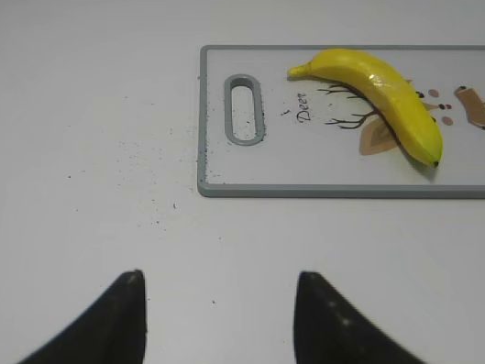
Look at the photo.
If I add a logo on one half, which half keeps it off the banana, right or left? Left.
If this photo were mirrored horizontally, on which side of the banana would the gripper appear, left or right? Right.
